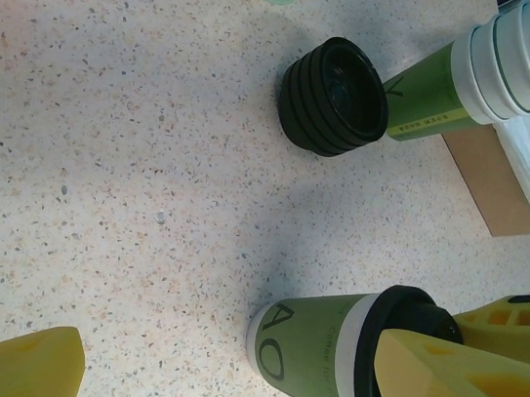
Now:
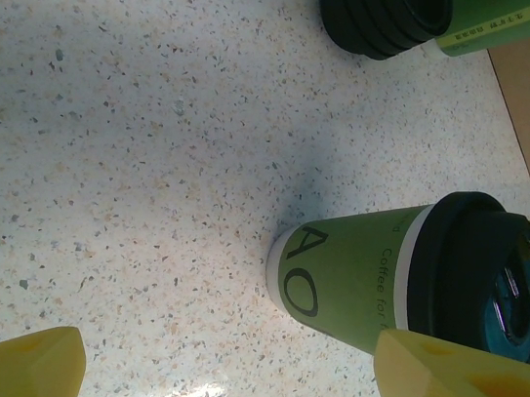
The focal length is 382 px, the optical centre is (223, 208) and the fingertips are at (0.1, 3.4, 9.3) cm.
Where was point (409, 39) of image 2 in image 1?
[351, 145]
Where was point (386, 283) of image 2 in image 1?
[330, 354]
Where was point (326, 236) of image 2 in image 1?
[292, 313]
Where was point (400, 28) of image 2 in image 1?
[342, 138]
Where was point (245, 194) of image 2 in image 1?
[218, 283]
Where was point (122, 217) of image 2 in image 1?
[115, 313]
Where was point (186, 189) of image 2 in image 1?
[168, 285]
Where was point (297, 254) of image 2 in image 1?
[270, 326]
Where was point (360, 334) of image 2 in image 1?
out of view
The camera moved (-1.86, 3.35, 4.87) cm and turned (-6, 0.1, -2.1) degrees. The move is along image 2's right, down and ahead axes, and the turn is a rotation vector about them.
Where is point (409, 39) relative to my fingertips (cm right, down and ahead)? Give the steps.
Match in image 1: (351, 145)
Lens distortion: small
Corrected for the turn = (351, 145) rotated by (6, -0.1, 2.1) degrees = (356, 108)
Parallax in y = 108 - 39 = 69 px
Pixels from centre = 108 - 208 = -100 px
Depth = (focal length * move down - pixels from centre * move ahead) / parallax = (382 * 3.35 - (-100) * 4.87) / 69 = (1279.7 - (-487)) / 69 = 1766.7 / 69 = 25.6 cm
Right of the camera ≈ 12.7 cm
Down from the camera ≈ -11.5 cm
From the fingertips = (right, down, depth) - fingertips = (12.7, -11.5, 25.6) - (0.1, 3.4, 9.3) = (12.6, -14.9, 16.3) cm
If I closed now, would that point be between the fingertips? no
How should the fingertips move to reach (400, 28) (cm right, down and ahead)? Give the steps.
Match in image 1: (342, 138)
Lens distortion: small
Corrected for the turn = (342, 138) rotated by (6, -0.1, 2.1) degrees = (347, 100)
Parallax in y = 100 - 28 = 72 px
Pixels from centre = 100 - 208 = -108 px
Depth = (focal length * move down - pixels from centre * move ahead) / parallax = (382 * 3.35 - (-108) * 4.87) / 72 = (1279.7 - (-525.96)) / 72 = 1805.66 / 72 = 25.1 cm
Right of the camera ≈ 11.8 cm
Down from the camera ≈ -12.0 cm
From the fingertips = (right, down, depth) - fingertips = (11.8, -12.0, 25.1) - (0.1, 3.4, 9.3) = (11.7, -15.4, 15.8) cm
If I closed now, would that point be between the fingertips? no
